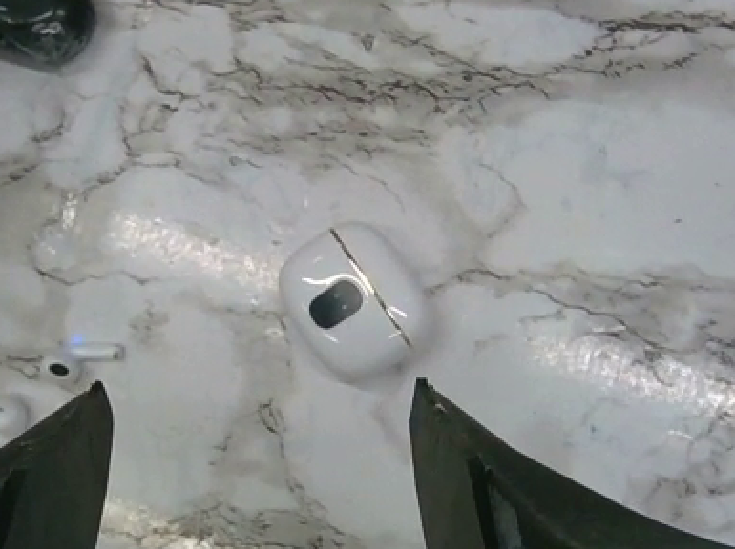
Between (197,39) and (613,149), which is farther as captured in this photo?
(197,39)

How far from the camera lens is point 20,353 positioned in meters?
0.291

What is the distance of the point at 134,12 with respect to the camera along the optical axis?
31.4cm

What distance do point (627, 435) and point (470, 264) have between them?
0.081 metres

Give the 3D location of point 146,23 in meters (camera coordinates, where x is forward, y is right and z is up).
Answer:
(0.313, -0.094, 0.106)

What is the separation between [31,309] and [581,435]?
0.713ft

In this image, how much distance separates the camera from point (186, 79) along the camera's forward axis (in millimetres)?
307

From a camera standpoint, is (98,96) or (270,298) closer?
(270,298)

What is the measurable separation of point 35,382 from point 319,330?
4.83 inches

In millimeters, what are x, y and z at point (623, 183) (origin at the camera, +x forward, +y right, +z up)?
(284, 92, 32)

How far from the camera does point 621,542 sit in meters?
0.079

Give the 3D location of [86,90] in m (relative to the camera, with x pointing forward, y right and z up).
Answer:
(0.310, -0.119, 0.078)

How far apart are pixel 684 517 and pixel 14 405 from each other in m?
0.252

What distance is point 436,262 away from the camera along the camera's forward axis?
0.931ft

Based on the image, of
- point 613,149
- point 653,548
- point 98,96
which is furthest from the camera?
point 98,96

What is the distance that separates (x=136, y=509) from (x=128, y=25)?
20.0 cm

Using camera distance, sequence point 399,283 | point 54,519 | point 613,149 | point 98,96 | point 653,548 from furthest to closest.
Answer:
point 98,96 > point 613,149 > point 399,283 > point 54,519 > point 653,548

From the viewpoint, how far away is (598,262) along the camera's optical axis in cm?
27.9

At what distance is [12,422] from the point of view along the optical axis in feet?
0.933

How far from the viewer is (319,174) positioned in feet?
0.965

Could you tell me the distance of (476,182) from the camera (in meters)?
0.288

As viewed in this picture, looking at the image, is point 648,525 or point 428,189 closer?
point 648,525

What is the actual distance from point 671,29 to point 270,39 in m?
0.152
